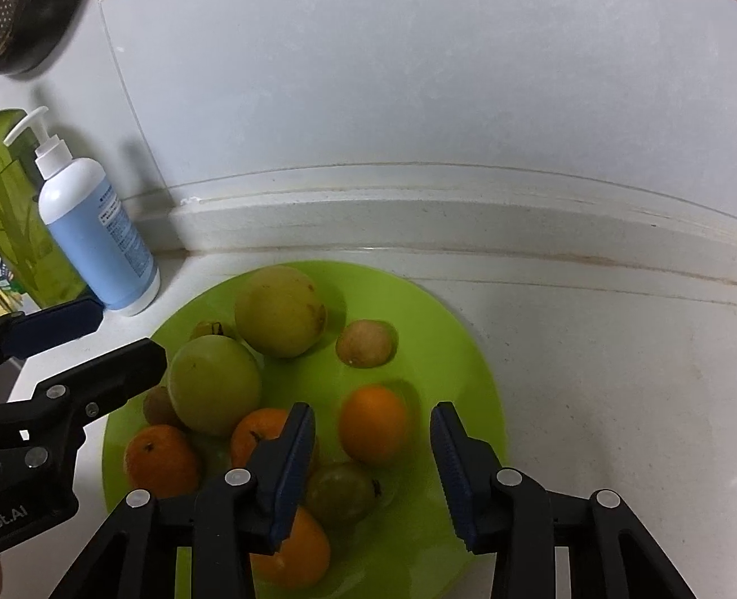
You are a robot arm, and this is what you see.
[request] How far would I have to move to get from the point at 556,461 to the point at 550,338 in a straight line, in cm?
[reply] Around 7.7 centimetres
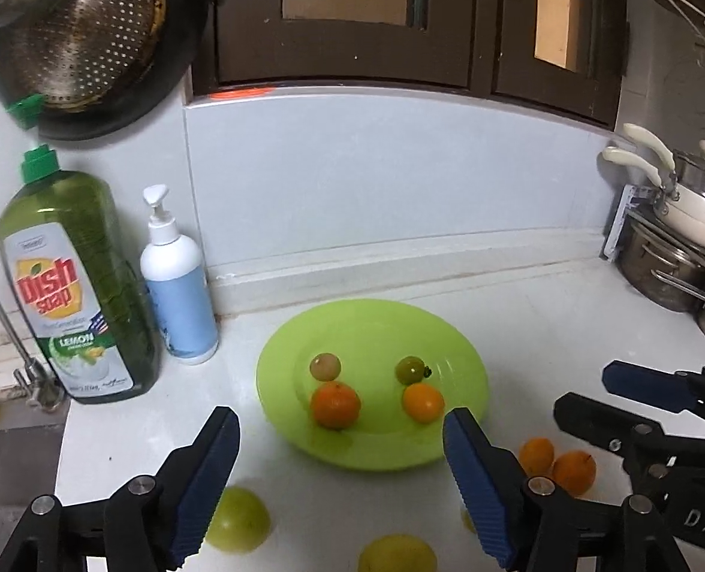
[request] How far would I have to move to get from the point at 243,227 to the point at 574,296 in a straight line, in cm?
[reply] Around 49.1 centimetres
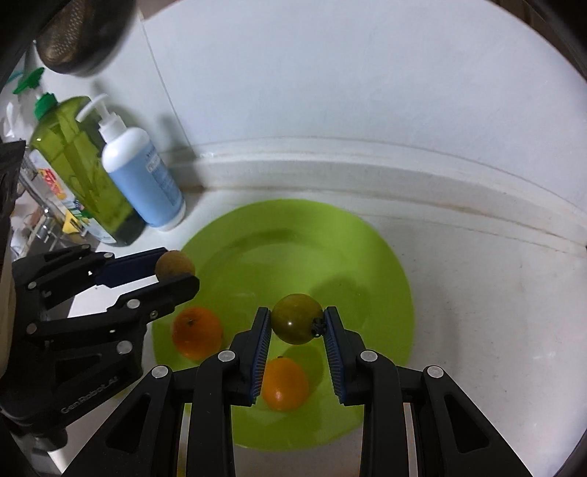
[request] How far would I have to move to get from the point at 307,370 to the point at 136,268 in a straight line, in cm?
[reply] Around 14.1 centimetres
